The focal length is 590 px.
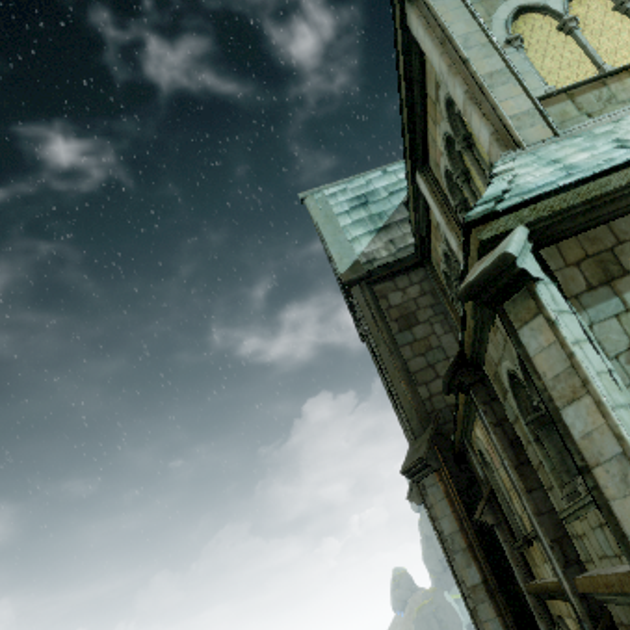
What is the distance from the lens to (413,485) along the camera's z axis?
60.2ft

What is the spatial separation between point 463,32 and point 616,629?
8.58 m

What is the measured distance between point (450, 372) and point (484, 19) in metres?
5.55

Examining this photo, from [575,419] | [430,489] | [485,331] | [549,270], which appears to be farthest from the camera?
[430,489]

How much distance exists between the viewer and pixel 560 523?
25.0ft

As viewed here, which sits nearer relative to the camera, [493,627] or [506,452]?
[506,452]

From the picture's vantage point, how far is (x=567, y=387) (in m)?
5.10

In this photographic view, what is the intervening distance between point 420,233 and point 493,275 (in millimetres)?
10487

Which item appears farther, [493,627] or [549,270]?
[493,627]

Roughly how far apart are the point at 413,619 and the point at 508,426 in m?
81.2

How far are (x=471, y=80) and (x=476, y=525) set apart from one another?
1022cm

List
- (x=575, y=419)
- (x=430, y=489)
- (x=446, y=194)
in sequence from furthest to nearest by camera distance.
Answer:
(x=430, y=489), (x=446, y=194), (x=575, y=419)

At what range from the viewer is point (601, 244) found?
19.2ft

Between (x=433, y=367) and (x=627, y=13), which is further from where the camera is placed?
(x=433, y=367)

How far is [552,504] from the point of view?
25.4 ft

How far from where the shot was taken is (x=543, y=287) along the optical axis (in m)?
5.46

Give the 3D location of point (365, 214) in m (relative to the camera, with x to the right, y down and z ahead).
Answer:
(1.84, -3.35, 19.75)

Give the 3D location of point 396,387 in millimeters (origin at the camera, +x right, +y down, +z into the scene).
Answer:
(2351, 1961, 16005)

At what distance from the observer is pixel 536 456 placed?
7.67 metres

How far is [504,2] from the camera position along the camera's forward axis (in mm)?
9085

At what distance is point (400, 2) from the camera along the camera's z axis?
31.6ft

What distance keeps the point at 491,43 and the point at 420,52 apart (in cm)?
202

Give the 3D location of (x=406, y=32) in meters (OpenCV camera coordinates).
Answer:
(1.65, -4.87, 10.11)
